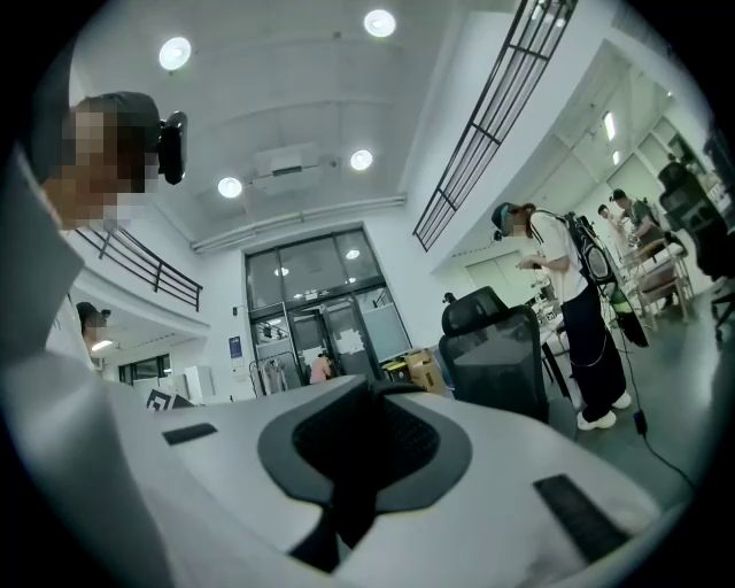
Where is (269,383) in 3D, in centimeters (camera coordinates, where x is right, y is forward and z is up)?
(-196.0, 298.1, -181.7)

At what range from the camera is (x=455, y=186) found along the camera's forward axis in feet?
9.533

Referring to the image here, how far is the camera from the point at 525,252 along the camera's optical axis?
5210 millimetres

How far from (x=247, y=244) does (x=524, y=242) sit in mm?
9055

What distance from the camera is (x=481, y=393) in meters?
0.695

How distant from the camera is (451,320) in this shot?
0.863 m

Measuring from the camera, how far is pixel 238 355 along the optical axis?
3175 mm

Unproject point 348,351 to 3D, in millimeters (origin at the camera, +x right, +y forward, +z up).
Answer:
(-427, 3817, -1359)

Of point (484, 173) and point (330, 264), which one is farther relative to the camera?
point (330, 264)

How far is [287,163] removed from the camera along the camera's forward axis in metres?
2.883

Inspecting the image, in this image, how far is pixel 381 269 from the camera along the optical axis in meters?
4.469

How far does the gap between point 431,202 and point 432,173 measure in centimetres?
67.9

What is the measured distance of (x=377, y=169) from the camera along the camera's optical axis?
185.44 inches

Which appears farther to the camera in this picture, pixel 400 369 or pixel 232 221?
pixel 232 221

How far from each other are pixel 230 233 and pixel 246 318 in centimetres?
230.1

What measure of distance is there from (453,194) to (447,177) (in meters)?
0.389

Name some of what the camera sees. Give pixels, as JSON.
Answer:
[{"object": "person", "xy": [574, 309]}]
